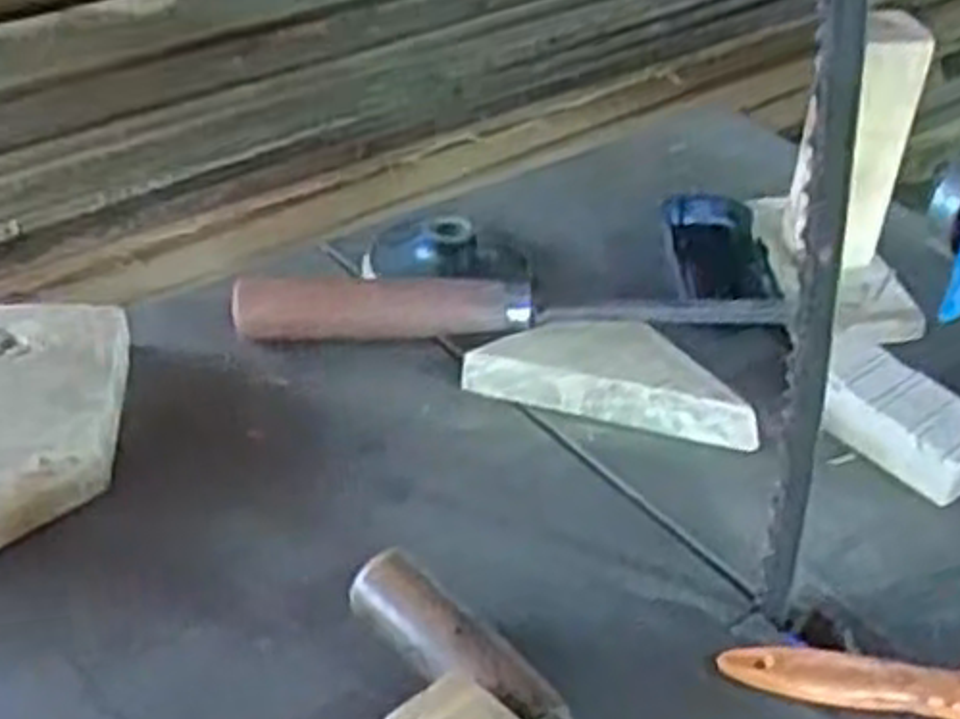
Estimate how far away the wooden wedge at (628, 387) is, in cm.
65.9
